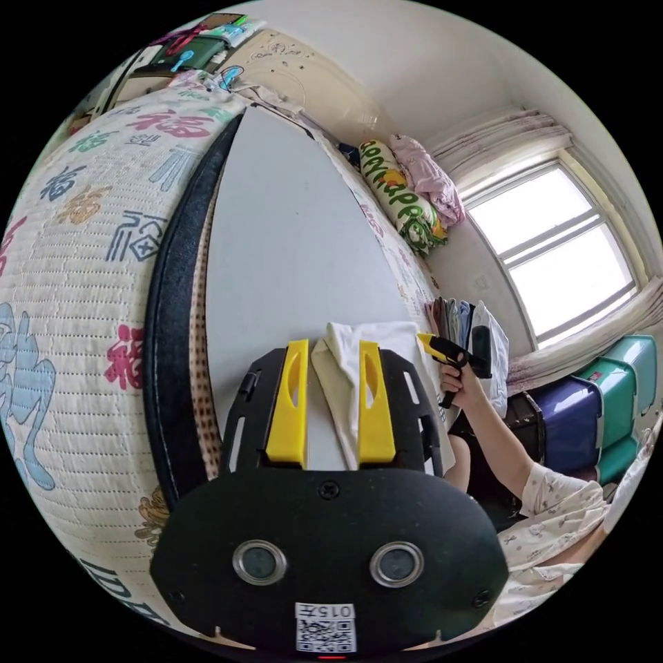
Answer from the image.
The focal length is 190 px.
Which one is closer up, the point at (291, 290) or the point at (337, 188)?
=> The point at (291, 290)
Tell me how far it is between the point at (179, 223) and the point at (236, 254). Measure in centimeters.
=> 11.3 centimetres
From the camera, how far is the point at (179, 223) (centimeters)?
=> 21.2 centimetres
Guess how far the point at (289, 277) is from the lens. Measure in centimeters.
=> 33.7 centimetres
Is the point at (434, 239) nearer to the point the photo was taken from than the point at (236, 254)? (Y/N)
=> N
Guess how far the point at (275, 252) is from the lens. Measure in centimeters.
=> 33.4 centimetres
